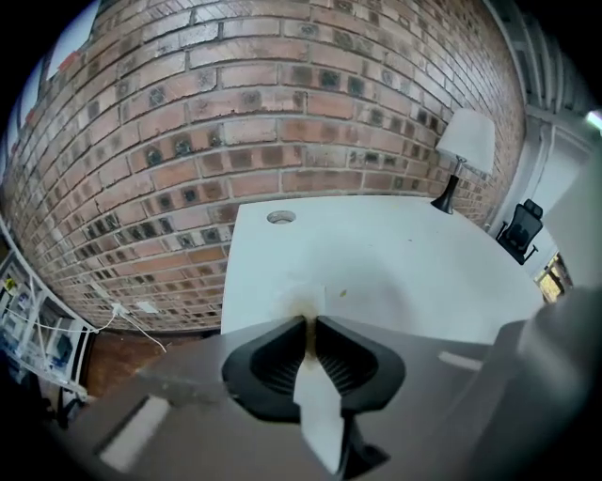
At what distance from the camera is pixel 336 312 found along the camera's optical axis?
0.455 ft

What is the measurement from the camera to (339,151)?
1.030 feet

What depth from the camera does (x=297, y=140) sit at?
0.906ft

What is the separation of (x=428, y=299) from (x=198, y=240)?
51.8 centimetres

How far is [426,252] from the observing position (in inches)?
8.46

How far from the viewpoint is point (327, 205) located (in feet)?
1.095

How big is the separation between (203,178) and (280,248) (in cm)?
25.7

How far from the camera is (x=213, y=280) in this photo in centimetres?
46.4

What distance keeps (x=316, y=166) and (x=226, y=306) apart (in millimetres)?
347

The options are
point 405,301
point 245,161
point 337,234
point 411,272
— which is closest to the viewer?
point 405,301

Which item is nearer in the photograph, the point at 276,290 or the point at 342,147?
the point at 276,290

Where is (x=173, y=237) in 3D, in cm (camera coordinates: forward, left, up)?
(32.2, 37.1, 2.9)

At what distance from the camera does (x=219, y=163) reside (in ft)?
0.857

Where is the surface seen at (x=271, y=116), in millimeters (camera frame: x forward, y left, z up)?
(230, 67, 273)

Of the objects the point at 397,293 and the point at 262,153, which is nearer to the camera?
the point at 397,293

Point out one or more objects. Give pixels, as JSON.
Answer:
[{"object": "tissue", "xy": [301, 299]}]

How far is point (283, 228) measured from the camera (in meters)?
0.252

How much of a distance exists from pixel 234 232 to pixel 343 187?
31.3 centimetres
